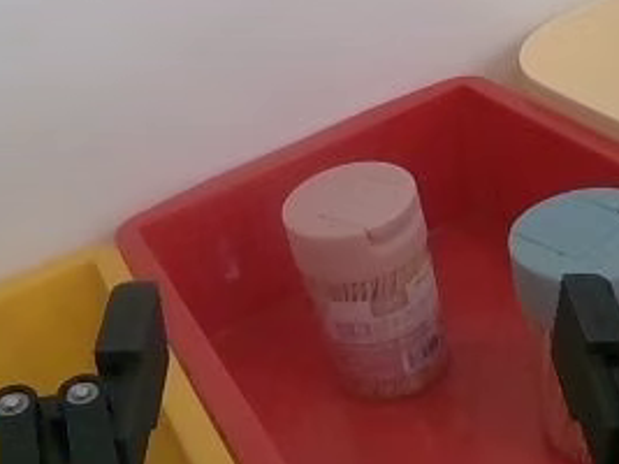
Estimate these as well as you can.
Operator: At what distance from the camera does the surface at (70, 240) appear (inches)?
Robot: 14.9
Operator: i need the depth for the surface at (144, 203)
(in inches)
Robot: 15.3
Operator: how much farther is the surface at (381, 61) compared to the surface at (601, 149)
(in inches)
Robot: 2.7
Operator: What's the distance from my viewpoint to the surface at (443, 374) (inches)?
Robot: 14.7
Operator: Tell me how far into the scene the surface at (374, 87) sits, measured from the camera. (in inches)
Robot: 16.7
